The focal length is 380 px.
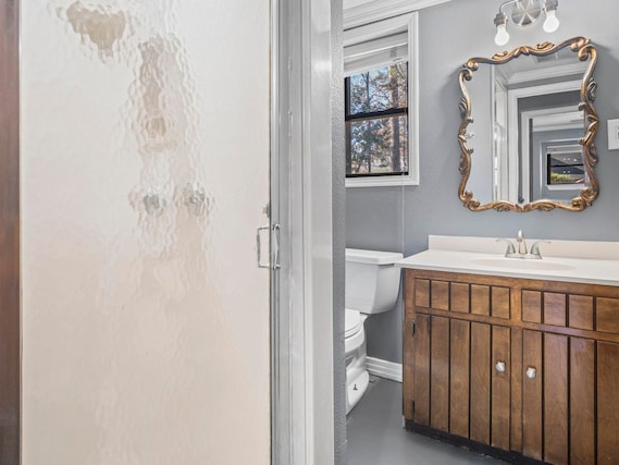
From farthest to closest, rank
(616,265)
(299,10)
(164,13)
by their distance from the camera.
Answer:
(616,265)
(299,10)
(164,13)

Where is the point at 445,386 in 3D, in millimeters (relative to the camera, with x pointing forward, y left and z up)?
(1610, -579, -653)

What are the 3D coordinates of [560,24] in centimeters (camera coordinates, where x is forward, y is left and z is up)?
(180, -119, 99)

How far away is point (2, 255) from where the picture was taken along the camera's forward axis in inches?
14.5

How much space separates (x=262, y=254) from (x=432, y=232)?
5.37 feet

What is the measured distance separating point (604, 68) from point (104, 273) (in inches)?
85.4

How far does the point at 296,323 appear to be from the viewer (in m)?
0.77

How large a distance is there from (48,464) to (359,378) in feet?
6.31

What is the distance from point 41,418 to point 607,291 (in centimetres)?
160

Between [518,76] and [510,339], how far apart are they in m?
1.30

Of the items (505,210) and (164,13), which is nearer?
(164,13)

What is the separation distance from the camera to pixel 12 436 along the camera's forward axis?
379mm

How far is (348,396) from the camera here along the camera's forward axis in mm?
1966

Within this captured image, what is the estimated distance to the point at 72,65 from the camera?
0.42 meters

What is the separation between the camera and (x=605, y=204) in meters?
1.72

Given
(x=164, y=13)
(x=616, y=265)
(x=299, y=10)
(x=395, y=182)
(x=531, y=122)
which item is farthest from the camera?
(x=395, y=182)

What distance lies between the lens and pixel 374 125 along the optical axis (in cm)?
231

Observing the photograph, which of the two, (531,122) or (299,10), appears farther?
(531,122)

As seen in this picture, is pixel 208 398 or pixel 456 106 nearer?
pixel 208 398

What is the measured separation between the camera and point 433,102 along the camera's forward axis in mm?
2128

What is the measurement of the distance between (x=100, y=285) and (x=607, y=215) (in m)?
2.05

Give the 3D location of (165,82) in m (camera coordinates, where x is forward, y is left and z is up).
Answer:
(0.54, 0.21, 0.21)

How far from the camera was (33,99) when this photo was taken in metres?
0.39
